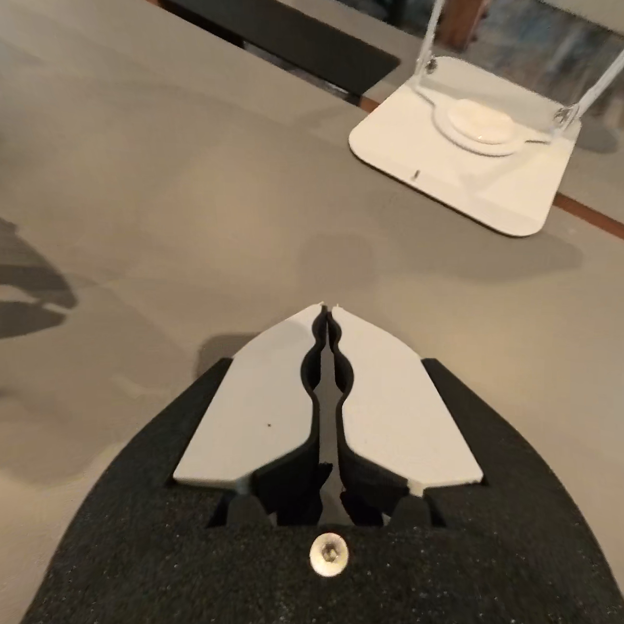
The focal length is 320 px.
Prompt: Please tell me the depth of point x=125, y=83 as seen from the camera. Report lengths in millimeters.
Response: It's roughly 284 millimeters from the lens.

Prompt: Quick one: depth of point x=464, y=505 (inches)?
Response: I'd estimate 2.1 inches.

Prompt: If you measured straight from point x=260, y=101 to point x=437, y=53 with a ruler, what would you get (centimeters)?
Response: Roughly 23.4 centimeters in a straight line.

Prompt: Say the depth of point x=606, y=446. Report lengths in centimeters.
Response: I'd say 15.8 centimeters.

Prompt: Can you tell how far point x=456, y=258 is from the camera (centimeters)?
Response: That's 21.9 centimeters.

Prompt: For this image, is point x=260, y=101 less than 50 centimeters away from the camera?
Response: Yes.

